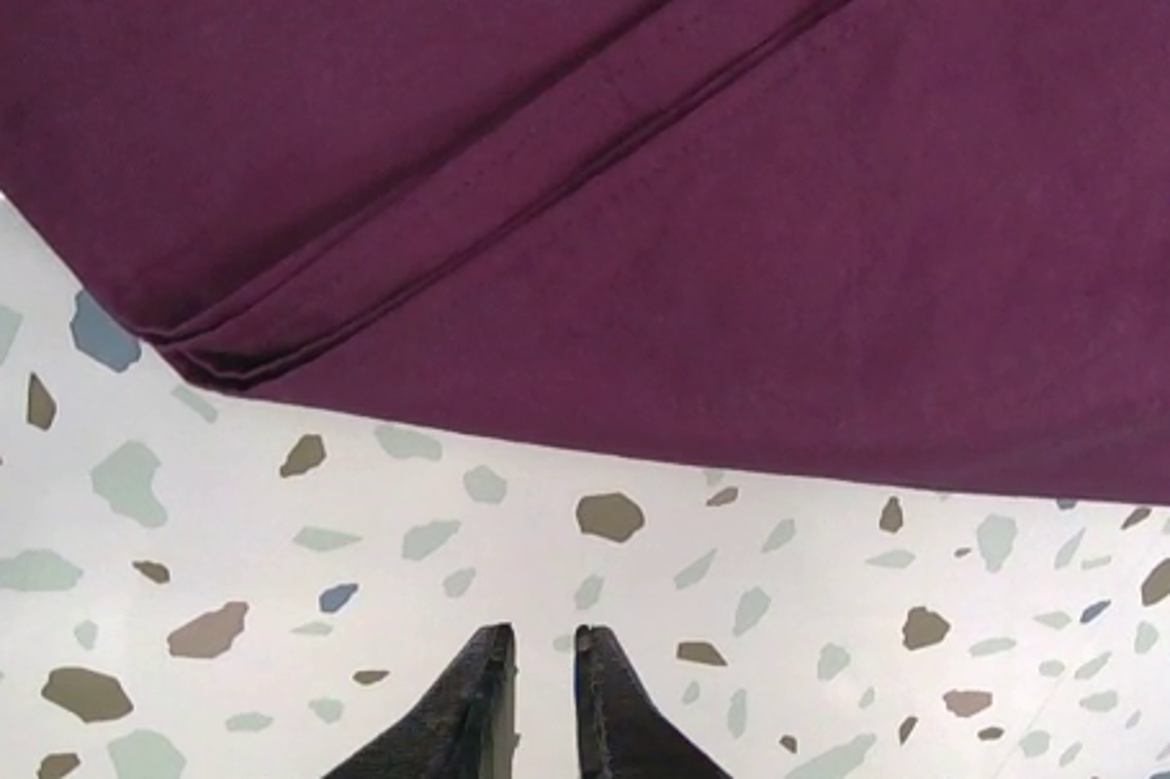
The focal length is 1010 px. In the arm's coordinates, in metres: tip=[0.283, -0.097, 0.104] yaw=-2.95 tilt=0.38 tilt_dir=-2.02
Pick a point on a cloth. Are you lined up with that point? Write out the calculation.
Cloth: at (950, 168)
Going straight down, the gripper lands at: (467, 378)
Offset right in the image ≈ 0.111 m
Offset up in the image ≈ 0.042 m
Image right, in the arm's axes = (cos(yaw), sin(yaw)) = (cos(-2.95), sin(-2.95)) = (-0.982, -0.190)
Image up, in the arm's axes = (-sin(yaw), cos(yaw)) = (0.190, -0.982)
Move = offset right × image right + offset up × image up = 0.111 × (-0.982, -0.190) + 0.042 × (0.190, -0.982) = (-0.101, -0.062) m
Target = tip + move = (0.283, -0.097) + (-0.101, -0.062) = (0.182, -0.159) m
Length of the move = √((-0.101)² + (-0.062)²) = 0.119 m
Lined up (within 0.02 m)? 0.119 ≥ 0.02, so no
